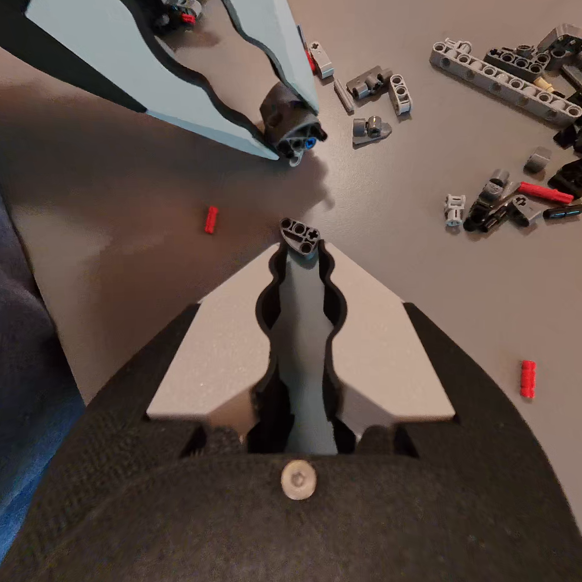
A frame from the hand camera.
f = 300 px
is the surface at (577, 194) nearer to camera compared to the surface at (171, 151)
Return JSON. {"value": true}
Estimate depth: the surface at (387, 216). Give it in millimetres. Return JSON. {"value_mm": 156}
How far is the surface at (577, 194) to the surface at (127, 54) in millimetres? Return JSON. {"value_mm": 207}
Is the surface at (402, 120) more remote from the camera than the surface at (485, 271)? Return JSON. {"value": true}
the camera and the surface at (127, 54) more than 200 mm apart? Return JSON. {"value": false}
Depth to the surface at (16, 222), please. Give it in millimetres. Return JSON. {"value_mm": 190}
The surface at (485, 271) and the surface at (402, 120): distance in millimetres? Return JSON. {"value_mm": 97}
